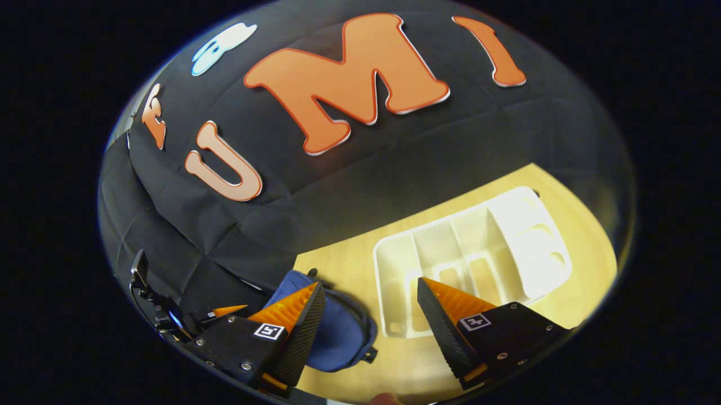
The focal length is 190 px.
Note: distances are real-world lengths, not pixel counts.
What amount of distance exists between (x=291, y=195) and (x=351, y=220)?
0.22 meters

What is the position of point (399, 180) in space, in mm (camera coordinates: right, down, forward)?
(106, -84, 495)

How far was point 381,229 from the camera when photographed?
65.8 centimetres

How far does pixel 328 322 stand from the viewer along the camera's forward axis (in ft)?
1.25

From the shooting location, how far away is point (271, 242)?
0.67 meters

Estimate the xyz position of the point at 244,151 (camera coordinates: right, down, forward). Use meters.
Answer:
(-0.313, -0.170, 0.386)

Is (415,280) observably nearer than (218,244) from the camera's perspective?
Yes

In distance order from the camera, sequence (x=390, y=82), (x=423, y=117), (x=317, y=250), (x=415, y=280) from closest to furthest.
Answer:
(x=390, y=82)
(x=423, y=117)
(x=415, y=280)
(x=317, y=250)

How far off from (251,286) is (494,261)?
3.978 ft

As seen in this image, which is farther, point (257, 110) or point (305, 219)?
point (305, 219)

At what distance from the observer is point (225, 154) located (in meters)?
0.38

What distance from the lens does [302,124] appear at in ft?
1.14

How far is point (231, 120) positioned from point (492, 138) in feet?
2.25

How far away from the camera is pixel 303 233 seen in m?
0.66

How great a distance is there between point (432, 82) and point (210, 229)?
3.210ft

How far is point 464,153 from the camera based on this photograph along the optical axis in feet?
1.36

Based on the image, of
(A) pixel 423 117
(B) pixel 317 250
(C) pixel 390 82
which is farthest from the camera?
(B) pixel 317 250

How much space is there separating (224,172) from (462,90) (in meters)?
0.70

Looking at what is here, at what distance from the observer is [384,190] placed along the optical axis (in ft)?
1.72

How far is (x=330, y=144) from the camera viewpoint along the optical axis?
39.6cm

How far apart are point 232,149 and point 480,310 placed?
57.6 cm

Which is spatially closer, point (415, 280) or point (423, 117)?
point (423, 117)

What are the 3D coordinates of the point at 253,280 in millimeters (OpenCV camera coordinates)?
(-640, 493, 836)
